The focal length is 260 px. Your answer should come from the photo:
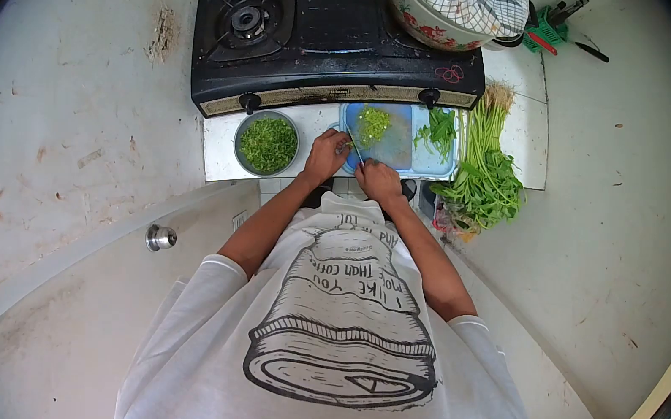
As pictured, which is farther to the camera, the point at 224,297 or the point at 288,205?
the point at 288,205

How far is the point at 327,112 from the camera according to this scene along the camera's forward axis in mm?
639

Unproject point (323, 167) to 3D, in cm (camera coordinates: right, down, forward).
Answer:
(-2.4, -8.9, 55.0)

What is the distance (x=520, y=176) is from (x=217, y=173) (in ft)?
2.999

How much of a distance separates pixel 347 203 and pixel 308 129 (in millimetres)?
261

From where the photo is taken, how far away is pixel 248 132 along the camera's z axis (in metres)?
0.600

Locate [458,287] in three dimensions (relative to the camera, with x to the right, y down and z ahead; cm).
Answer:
(20.5, 12.5, 38.2)

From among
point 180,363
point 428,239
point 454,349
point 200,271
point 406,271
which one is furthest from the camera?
point 428,239

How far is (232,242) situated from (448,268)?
0.362m

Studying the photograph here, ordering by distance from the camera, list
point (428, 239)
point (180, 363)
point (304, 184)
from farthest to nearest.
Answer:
point (304, 184)
point (428, 239)
point (180, 363)

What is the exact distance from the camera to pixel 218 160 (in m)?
0.663

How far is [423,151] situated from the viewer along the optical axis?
65.5cm

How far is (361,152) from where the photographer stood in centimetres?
63.2

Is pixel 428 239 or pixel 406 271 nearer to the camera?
pixel 406 271

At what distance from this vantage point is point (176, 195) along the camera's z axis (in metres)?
0.538

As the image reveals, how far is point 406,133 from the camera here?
62.6cm

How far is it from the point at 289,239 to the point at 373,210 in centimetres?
17.6

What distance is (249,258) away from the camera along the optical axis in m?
0.387

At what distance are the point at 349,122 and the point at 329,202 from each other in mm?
254

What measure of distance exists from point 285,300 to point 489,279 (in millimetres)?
1042

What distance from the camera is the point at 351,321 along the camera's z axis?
256mm

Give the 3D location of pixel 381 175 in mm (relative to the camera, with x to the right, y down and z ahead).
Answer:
(102, -76, 565)
